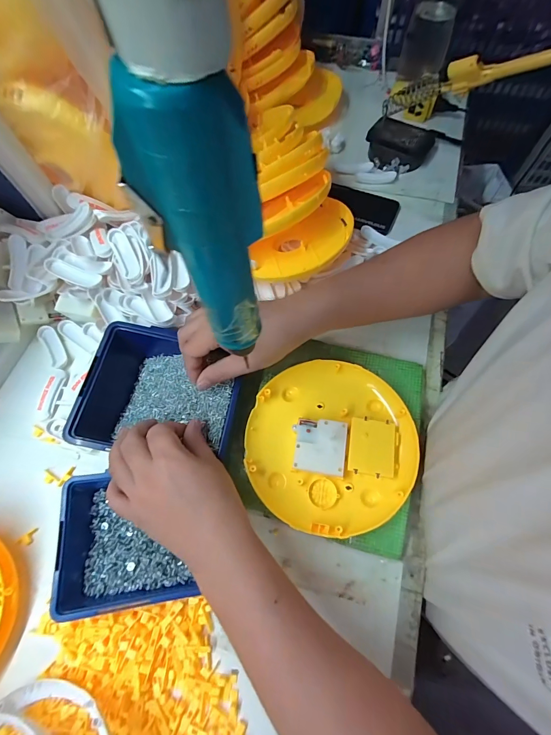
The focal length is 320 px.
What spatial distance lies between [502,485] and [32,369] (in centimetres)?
54.7

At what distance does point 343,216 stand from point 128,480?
0.438 metres

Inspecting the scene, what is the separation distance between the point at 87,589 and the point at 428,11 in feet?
3.140

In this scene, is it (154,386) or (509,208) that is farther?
(154,386)

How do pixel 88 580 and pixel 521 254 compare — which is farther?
pixel 88 580

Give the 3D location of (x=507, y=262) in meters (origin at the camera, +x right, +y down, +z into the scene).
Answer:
(0.213, -0.096, 0.297)

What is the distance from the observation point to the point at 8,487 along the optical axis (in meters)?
0.387

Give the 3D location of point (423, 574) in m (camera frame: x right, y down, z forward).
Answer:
(0.156, 0.218, 0.340)

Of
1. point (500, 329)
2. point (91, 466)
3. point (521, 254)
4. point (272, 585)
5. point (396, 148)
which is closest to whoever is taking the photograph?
point (272, 585)

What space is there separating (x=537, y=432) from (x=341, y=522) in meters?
0.189

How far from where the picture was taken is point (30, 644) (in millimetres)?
322

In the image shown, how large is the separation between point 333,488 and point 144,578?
0.205 metres

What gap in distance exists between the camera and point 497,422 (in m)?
0.267

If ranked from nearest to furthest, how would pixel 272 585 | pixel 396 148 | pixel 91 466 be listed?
pixel 272 585 < pixel 91 466 < pixel 396 148

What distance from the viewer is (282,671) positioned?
217mm

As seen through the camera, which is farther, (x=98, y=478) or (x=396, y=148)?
(x=396, y=148)

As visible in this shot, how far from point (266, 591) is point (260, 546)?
0.034 metres

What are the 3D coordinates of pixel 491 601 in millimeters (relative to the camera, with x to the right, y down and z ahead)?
(163, 177, 244)

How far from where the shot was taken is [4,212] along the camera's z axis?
1.465ft

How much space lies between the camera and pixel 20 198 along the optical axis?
434 mm

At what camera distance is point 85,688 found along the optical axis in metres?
0.294

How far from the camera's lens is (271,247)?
0.487 metres

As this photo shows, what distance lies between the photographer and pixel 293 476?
0.357m
